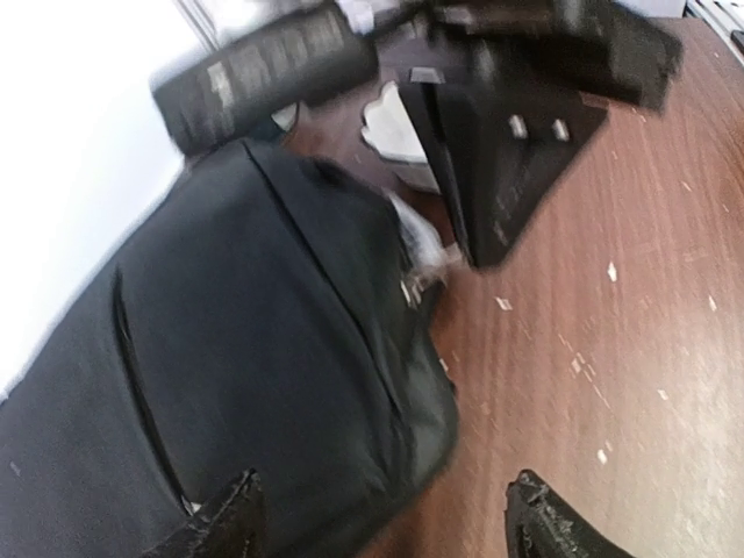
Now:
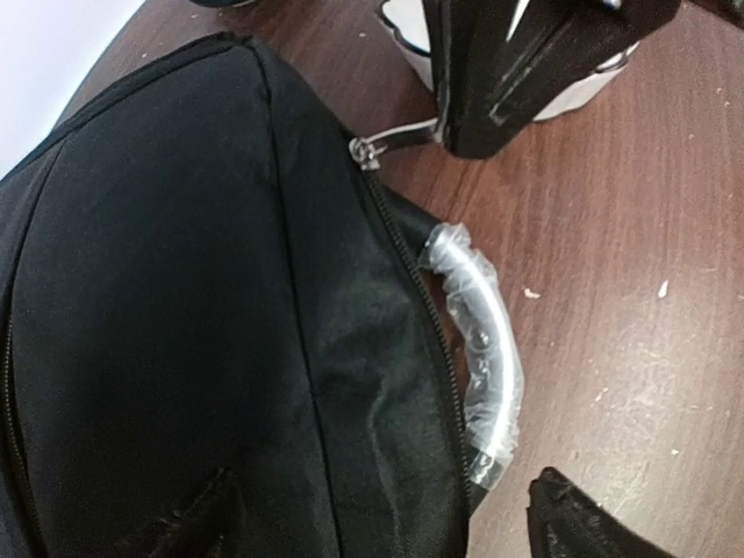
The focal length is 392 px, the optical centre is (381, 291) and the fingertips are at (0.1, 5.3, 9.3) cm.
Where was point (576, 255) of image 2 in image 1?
[534, 270]
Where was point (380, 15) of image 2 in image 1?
[364, 142]
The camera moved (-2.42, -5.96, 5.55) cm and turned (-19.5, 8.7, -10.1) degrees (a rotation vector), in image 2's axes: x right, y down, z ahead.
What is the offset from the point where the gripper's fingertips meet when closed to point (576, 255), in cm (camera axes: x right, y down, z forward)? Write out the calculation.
Same point in image 1: (534, 270)
Lens distortion: noticeable, but triangulation still works here
Without the rotation = (534, 270) rotated by (19.5, -8.7, 10.1) degrees = (490, 157)
Disparity in y = 157 - 255 = -98 px
Pixels from centre = 157 - 291 = -134 px
Depth = (focal length * move down - pixels from centre * move ahead) / disparity = (392 * (-5.96) - (-134) * 5.55) / (-98) = (-2336.32 - (-743.7)) / (-98) = -1592.62 / (-98) = 16.3 cm
Right of the camera ~ 8.8 cm
Down from the camera ~ -1.6 cm
Offset = (right, down, depth) - fingertips = (8.8, -1.6, 16.3) - (0.1, 5.3, 9.3) = (8.7, -6.9, 7.0) cm
Between the fingers? no
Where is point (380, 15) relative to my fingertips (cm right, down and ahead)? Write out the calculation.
Same point in image 1: (364, 142)
Lens distortion: too large to triangulate
Depth by eye ~ 16.7 cm
Right of the camera ~ -0.1 cm
Down from the camera ~ -14.1 cm
Offset = (right, down, depth) - fingertips = (-0.1, -14.1, 16.7) - (0.1, 5.3, 9.3) = (-0.2, -19.4, 7.4) cm
Between the fingers? no
